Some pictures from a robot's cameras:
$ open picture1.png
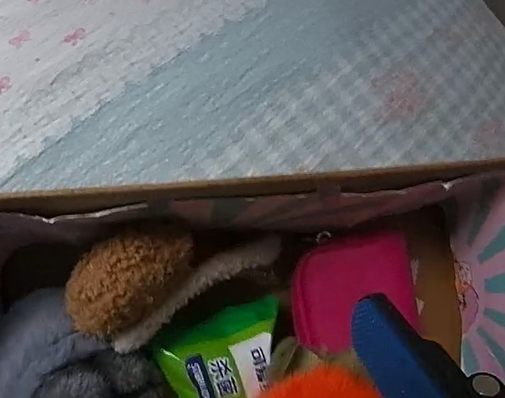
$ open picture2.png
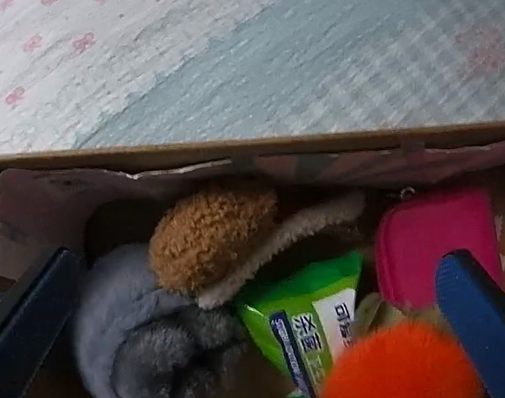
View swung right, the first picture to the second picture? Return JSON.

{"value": "no"}

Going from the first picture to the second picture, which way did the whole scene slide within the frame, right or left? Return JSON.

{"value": "right"}

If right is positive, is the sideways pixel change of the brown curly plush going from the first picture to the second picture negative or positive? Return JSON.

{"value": "positive"}

